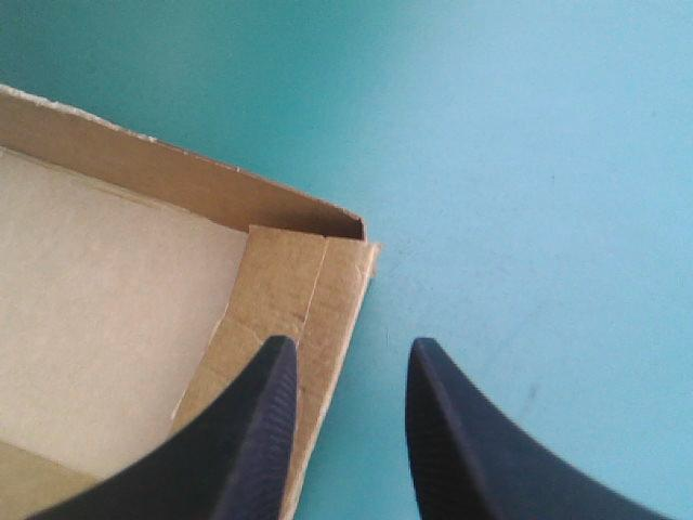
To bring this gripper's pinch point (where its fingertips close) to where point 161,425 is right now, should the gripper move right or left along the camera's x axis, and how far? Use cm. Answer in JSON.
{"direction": "left", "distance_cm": 11.2}

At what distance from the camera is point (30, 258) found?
1.153ft

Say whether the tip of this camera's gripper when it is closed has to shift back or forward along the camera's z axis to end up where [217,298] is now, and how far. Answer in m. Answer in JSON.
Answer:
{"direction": "forward", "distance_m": 0.220}

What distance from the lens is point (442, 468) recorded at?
85 mm

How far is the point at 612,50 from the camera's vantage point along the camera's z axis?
0.384m

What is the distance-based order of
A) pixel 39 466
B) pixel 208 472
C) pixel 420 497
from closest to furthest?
pixel 208 472
pixel 420 497
pixel 39 466

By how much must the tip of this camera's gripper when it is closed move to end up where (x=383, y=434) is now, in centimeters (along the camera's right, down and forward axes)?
(2.2, 9.0, 20.6)

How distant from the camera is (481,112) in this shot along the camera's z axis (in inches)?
14.83

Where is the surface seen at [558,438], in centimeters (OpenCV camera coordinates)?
(12.9, 12.3, 32.6)

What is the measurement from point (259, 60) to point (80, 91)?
12.9cm

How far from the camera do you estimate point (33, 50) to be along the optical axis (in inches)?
15.46

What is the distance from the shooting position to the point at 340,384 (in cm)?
33.5

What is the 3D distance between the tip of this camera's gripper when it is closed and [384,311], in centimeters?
22.6

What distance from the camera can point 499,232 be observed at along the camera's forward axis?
35.7 cm

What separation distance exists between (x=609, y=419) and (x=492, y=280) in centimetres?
10.7

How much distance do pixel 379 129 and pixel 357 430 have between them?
200mm

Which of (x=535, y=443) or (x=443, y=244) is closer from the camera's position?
(x=535, y=443)

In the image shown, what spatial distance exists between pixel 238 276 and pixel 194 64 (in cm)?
16.9

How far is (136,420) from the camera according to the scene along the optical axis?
0.327 metres

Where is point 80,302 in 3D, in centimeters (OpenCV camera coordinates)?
(-16.9, 4.3, 34.4)

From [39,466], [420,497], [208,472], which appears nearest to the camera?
[208,472]

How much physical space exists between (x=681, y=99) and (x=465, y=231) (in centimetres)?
17.9

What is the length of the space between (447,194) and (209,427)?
30.2 centimetres

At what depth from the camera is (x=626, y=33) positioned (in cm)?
38.6

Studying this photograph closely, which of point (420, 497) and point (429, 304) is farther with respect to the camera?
point (429, 304)

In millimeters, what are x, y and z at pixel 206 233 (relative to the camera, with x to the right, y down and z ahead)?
(-92, -1, 353)

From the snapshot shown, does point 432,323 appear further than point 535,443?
Yes
